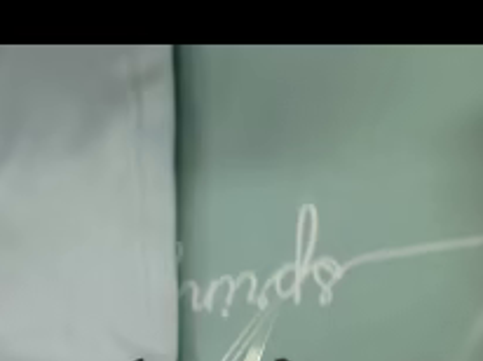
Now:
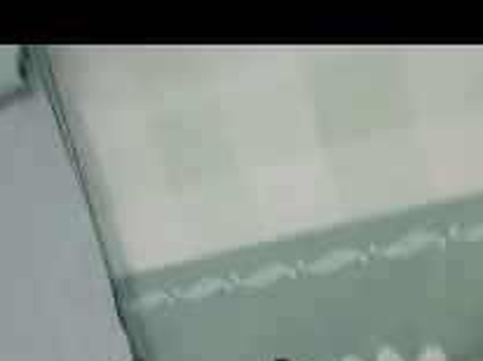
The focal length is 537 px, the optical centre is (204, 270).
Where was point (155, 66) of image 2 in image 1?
out of view
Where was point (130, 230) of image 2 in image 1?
out of view
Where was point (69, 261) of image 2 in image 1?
out of view
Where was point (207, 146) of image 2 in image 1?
out of view
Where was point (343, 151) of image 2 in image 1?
out of view
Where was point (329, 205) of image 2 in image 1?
out of view
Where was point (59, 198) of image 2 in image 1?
out of view
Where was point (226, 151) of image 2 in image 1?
out of view
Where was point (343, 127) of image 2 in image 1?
out of view
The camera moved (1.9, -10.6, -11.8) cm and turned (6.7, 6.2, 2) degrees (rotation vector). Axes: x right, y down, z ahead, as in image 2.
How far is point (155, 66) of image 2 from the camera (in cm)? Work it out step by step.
Match in image 1: out of view, so can't triangulate
Depth ≈ 27.1 cm
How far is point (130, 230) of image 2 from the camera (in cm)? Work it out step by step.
Match in image 1: out of view, so can't triangulate
Depth ≈ 30.6 cm
